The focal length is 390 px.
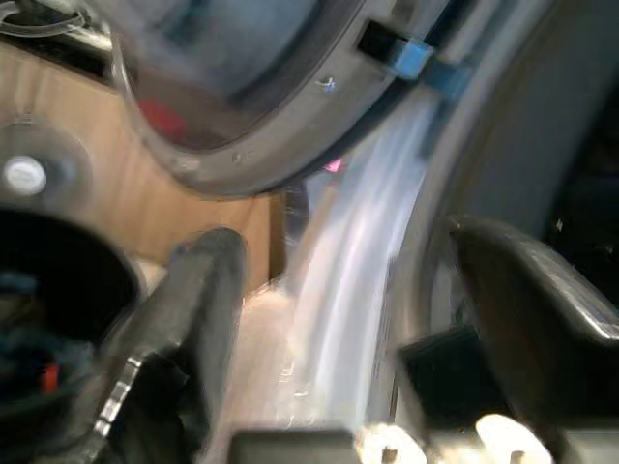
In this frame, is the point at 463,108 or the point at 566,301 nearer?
the point at 566,301

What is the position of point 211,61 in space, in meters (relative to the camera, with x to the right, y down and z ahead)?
(-0.057, -0.096, 0.225)

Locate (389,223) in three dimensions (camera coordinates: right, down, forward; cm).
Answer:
(4.2, -0.2, 20.7)

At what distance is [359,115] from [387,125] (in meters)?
0.019

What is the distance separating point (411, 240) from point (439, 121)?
0.062m

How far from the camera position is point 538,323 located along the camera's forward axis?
0.068 metres

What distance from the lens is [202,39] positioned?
21.6 centimetres

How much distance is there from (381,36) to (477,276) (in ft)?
0.464

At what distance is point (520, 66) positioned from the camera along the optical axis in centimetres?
16.6

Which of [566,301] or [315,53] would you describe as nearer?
[566,301]

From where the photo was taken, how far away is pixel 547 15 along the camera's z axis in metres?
0.157

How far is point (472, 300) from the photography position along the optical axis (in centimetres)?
9.3

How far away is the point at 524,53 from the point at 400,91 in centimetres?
5.5

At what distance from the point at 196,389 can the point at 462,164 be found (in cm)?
15.4

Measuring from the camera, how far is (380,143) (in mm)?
218

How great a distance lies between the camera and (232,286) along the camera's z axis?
0.273 feet

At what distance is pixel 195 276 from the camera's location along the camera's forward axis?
0.070 m

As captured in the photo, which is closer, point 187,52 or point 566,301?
point 566,301

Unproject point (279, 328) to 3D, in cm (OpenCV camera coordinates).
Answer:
(-1.9, 6.3, 24.4)

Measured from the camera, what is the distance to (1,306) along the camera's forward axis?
48.1cm

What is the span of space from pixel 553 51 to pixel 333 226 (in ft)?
0.438
